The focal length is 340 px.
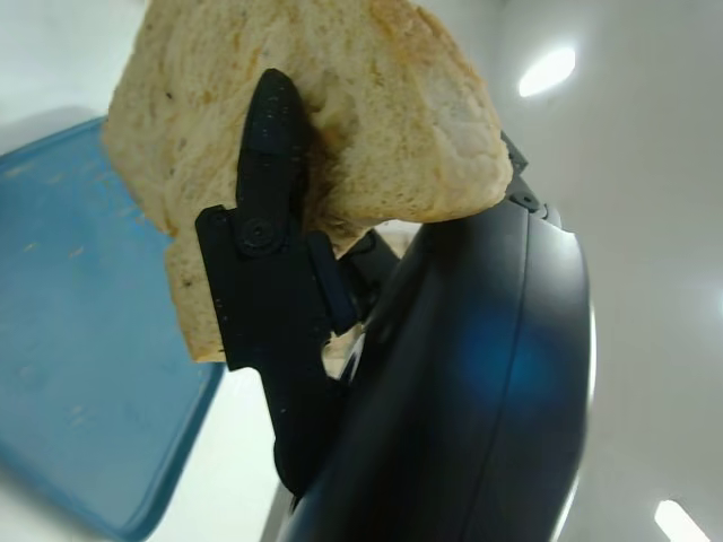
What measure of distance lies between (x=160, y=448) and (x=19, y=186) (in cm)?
19.1

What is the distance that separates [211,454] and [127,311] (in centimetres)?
20.3

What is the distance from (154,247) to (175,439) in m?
0.145

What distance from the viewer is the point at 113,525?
0.200m

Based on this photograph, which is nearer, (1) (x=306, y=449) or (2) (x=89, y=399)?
(1) (x=306, y=449)

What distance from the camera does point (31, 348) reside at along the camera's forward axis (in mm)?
153

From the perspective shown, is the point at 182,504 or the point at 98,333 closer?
the point at 98,333

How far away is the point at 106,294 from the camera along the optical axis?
0.634ft

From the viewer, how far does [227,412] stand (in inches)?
14.52

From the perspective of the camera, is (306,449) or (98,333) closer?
(306,449)

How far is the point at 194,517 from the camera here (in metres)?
0.304

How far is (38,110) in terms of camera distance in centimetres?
15.3

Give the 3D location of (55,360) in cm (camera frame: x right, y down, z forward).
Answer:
(-14.6, 4.6, 16.5)

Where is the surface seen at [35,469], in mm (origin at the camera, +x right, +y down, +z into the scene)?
(-151, 96, 156)

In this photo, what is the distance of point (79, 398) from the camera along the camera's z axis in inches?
7.05

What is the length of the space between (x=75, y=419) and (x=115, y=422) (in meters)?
0.030

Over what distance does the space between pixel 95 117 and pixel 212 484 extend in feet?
1.109

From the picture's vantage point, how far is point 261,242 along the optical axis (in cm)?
7.6

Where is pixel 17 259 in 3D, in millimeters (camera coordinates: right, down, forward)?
(-146, -3, 146)

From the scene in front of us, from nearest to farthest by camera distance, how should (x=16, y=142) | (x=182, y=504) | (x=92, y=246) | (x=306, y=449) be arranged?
(x=306, y=449), (x=16, y=142), (x=92, y=246), (x=182, y=504)

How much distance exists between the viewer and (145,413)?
227 mm

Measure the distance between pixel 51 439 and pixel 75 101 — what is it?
0.170 metres

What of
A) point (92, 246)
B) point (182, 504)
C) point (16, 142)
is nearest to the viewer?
point (16, 142)
